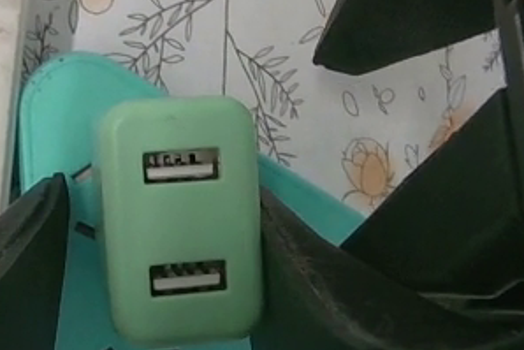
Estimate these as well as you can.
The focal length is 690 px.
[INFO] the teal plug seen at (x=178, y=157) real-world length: 0.04m
